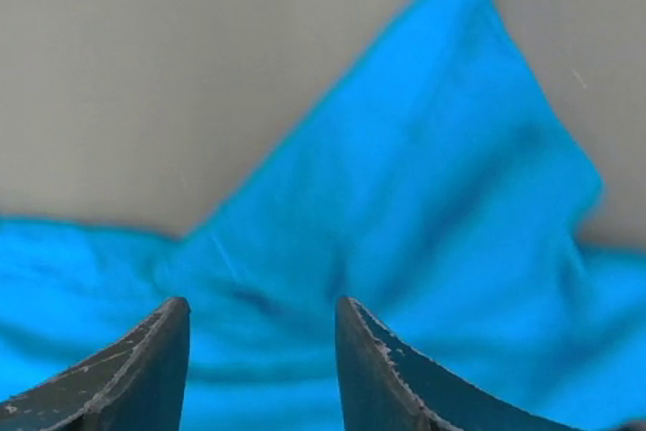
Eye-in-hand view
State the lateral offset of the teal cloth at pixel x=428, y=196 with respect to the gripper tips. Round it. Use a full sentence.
The off-center distance of the teal cloth at pixel x=428, y=196 from the gripper centerline is 0.07 m right.
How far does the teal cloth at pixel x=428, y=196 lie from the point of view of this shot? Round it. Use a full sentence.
The teal cloth at pixel x=428, y=196 appears at a camera distance of 0.23 m.
